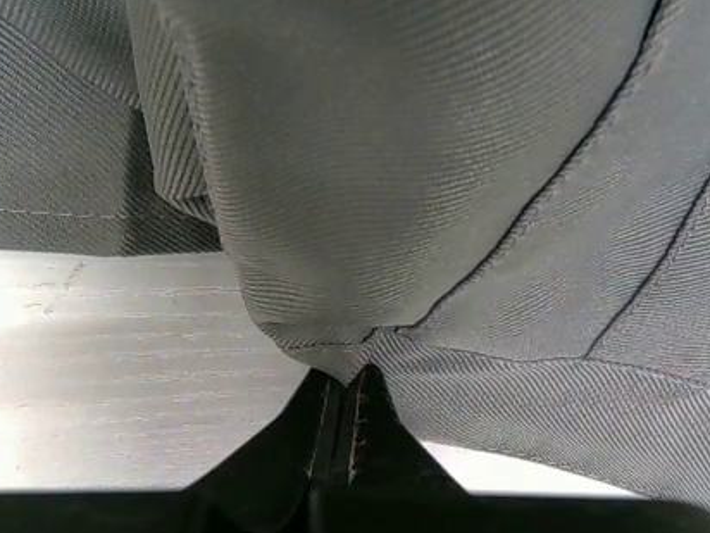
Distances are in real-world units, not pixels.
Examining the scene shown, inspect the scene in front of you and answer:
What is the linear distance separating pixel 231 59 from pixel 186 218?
0.119 feet

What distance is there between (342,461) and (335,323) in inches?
1.85

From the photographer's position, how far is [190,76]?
10.0 cm

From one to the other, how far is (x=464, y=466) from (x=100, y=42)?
0.423 ft

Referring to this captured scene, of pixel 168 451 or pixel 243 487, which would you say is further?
pixel 168 451

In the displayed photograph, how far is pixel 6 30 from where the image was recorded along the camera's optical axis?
0.10 m

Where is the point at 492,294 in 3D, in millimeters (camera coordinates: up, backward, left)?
(-6, -142, -29)

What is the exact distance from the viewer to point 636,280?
14.7 centimetres

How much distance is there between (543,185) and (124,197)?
0.08 m

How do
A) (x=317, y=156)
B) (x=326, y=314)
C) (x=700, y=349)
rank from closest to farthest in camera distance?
(x=317, y=156)
(x=326, y=314)
(x=700, y=349)

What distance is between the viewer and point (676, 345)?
155 mm

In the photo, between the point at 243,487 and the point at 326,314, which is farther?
the point at 326,314

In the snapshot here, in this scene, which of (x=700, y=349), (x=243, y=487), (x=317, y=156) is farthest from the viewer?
(x=700, y=349)

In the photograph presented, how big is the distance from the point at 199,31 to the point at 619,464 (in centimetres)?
14.5

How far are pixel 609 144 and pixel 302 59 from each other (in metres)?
0.06

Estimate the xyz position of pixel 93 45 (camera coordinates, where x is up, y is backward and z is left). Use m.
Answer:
(0.034, -0.107, 0.040)

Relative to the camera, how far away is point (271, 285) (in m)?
0.13

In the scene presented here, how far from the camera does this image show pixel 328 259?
124mm

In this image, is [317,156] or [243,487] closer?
[243,487]

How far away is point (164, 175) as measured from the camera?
0.12 meters

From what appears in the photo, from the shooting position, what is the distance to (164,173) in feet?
0.38

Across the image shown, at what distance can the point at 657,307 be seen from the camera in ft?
0.49

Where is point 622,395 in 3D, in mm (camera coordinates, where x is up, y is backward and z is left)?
(-31, -161, -65)
